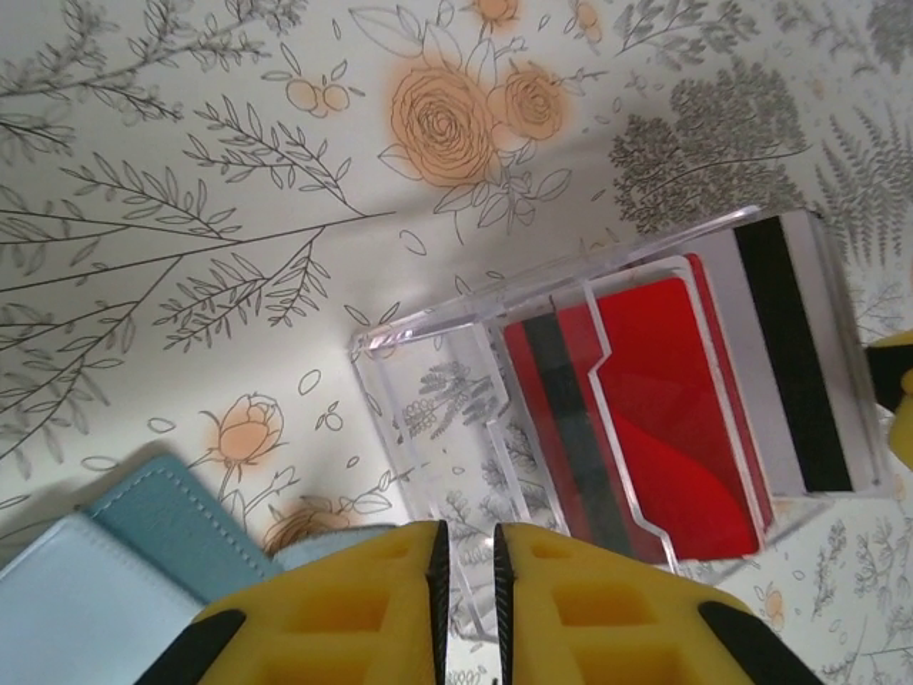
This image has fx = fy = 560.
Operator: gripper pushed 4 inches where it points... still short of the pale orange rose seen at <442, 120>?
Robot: yes
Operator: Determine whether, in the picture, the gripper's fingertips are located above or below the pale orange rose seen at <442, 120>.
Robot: below
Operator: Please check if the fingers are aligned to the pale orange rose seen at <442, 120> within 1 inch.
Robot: no
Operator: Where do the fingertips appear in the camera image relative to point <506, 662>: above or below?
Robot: above
